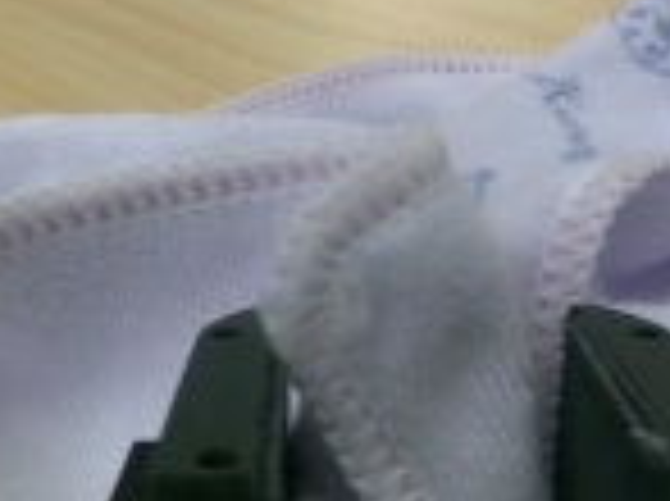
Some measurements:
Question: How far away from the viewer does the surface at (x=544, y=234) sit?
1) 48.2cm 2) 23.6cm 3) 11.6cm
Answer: 3

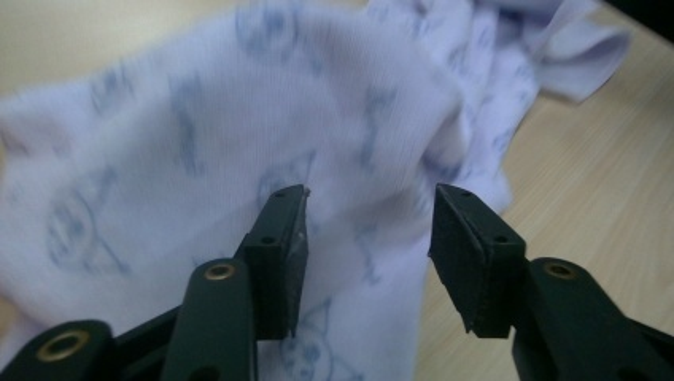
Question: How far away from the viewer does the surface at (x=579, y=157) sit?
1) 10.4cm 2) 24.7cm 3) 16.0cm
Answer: 2

